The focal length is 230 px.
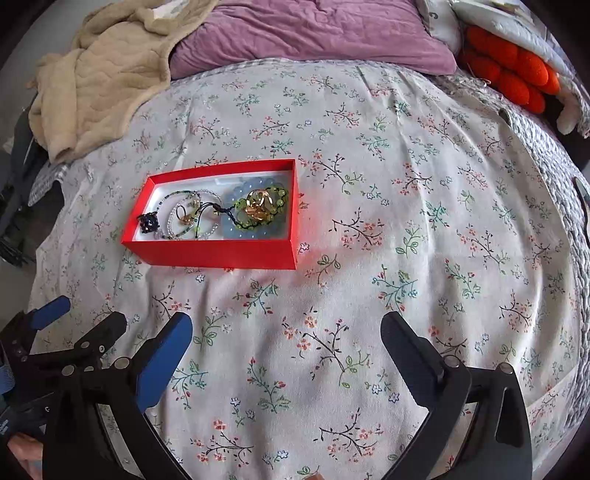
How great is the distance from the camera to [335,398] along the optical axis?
15.4 cm

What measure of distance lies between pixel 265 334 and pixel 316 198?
0.153 m

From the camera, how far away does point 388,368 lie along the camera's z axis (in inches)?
6.36

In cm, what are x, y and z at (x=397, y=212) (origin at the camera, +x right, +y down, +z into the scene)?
(11.8, -4.0, 22.4)

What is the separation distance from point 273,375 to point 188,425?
0.102 meters

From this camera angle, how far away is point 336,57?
404 mm

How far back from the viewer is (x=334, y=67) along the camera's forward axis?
1.106 feet

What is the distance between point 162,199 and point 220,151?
4.75 inches

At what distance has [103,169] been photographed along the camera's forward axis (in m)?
0.377

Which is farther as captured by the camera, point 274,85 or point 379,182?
point 274,85

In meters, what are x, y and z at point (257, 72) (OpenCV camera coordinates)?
(-0.062, -0.353, 0.349)

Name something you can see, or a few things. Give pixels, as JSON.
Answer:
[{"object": "purple pillow", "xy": [313, 33]}, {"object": "beige blanket", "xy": [99, 85]}]

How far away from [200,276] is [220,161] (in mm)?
165

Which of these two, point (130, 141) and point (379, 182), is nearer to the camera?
point (379, 182)

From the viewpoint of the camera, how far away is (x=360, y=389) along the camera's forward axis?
0.155 metres

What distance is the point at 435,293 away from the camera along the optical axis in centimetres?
18.3

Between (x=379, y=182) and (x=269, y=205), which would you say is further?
(x=379, y=182)

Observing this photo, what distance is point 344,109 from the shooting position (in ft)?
0.988
